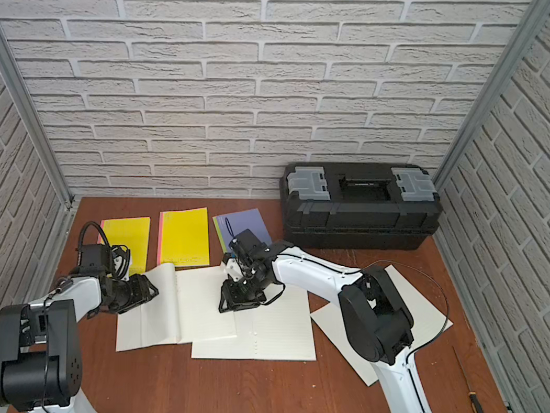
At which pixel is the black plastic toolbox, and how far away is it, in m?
(325, 205), 0.987 m
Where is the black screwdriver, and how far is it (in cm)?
(475, 404), 83.1 cm
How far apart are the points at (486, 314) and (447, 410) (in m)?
0.310
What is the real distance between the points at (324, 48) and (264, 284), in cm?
57.7
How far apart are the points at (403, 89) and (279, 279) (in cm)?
63.1
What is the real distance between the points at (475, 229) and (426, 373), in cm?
42.7
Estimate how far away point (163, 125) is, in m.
1.067
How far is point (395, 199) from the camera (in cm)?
99.3
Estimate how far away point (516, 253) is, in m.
0.885
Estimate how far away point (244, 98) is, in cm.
100.7
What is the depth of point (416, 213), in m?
0.987
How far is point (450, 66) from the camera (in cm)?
93.5
